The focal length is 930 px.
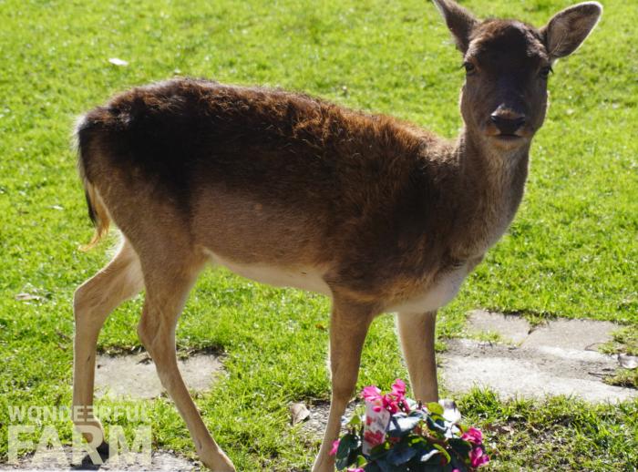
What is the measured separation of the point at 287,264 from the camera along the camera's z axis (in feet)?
16.7

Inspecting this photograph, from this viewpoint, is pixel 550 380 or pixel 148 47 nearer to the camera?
pixel 550 380

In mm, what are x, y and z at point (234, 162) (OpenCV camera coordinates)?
(-456, -397, 5023)

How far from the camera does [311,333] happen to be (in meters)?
6.39

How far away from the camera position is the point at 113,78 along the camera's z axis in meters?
10.7

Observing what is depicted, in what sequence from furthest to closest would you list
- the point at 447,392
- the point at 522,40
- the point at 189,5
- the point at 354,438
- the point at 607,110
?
the point at 189,5
the point at 607,110
the point at 447,392
the point at 522,40
the point at 354,438

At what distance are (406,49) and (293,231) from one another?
6724mm

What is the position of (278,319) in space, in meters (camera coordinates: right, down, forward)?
(-0.29, 0.59, 6.59)

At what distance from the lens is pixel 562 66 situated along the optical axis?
10539mm

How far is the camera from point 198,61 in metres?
11.1

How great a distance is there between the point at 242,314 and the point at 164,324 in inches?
60.8

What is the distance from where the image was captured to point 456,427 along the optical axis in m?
3.88

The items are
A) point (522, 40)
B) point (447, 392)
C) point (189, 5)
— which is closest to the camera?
point (522, 40)

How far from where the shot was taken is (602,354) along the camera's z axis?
604 cm

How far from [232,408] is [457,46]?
247cm

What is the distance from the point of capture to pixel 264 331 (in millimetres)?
6422

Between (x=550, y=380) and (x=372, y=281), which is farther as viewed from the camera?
(x=550, y=380)

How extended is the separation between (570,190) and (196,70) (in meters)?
4.69

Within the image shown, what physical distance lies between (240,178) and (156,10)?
8.25 metres

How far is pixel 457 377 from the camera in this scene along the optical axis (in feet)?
19.2

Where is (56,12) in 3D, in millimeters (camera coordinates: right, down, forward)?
(-3586, -3051, 12664)

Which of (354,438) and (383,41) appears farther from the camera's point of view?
(383,41)

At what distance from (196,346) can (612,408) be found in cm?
268
